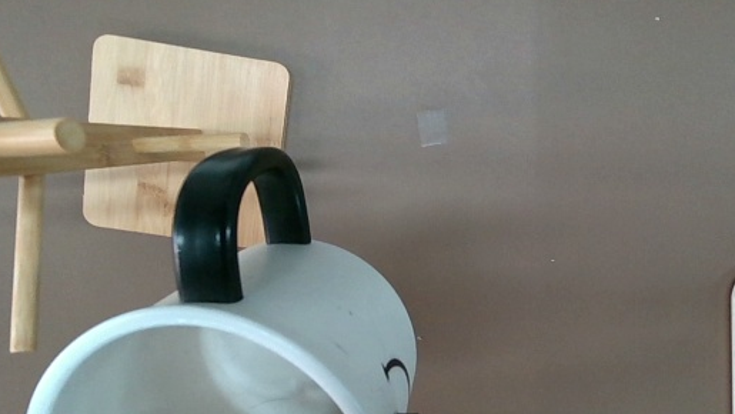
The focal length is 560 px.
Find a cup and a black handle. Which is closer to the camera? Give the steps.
Cup: pixel (233, 384), depth ~ 21.4 cm
Black handle: pixel (213, 189), depth ~ 13.7 cm
Comparison: 13.7 < 21.4
Closer: black handle
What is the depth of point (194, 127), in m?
0.468
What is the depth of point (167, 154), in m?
0.252
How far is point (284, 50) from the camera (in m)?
0.468
